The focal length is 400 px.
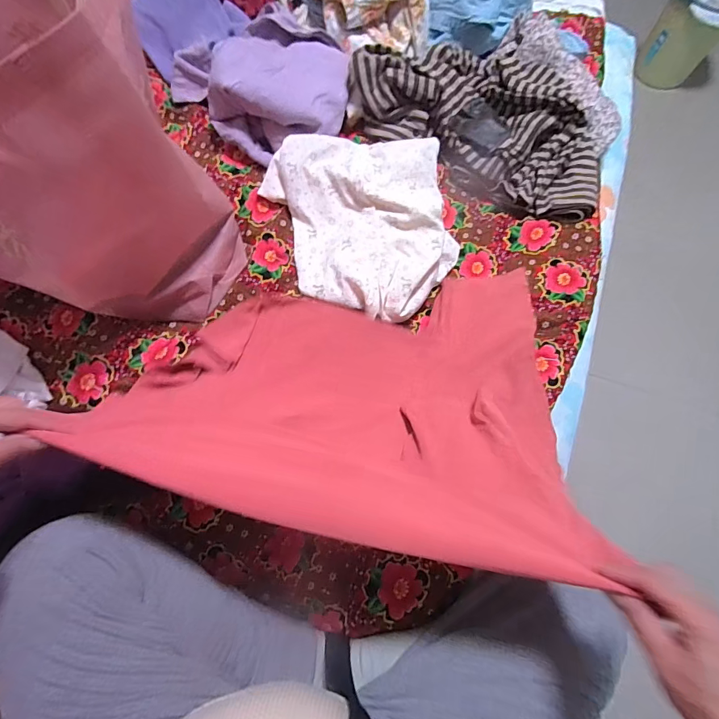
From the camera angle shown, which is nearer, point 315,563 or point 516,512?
point 516,512

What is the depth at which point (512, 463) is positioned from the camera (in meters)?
0.462

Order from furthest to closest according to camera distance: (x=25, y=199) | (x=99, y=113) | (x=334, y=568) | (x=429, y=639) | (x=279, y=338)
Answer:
(x=279, y=338) → (x=334, y=568) → (x=429, y=639) → (x=25, y=199) → (x=99, y=113)

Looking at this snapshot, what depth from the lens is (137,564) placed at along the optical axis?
0.416 meters

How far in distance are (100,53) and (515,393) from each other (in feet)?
1.918

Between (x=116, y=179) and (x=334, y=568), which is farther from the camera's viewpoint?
(x=334, y=568)

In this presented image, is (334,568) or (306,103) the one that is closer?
(334,568)

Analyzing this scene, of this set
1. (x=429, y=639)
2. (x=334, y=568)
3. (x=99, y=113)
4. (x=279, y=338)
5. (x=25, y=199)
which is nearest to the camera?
(x=99, y=113)

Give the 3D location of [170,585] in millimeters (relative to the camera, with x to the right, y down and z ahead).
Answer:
(-204, 244, 427)

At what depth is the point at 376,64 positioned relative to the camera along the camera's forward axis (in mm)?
635

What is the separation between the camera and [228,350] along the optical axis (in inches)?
22.82

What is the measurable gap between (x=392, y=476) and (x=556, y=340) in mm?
336

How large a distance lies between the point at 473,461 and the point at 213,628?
1.127 ft

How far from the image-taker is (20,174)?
1.228ft

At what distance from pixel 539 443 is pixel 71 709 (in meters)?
0.554

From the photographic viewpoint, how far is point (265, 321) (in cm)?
59.7

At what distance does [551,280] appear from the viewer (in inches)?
24.63

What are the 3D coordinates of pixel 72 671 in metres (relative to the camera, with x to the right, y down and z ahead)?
(-0.261, 0.283, 0.360)

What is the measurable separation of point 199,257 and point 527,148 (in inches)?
22.03

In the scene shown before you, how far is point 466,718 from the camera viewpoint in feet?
1.309

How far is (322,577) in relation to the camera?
510mm

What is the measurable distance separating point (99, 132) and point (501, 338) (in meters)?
0.540

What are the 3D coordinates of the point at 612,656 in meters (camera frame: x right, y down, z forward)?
(0.272, 0.320, 0.426)
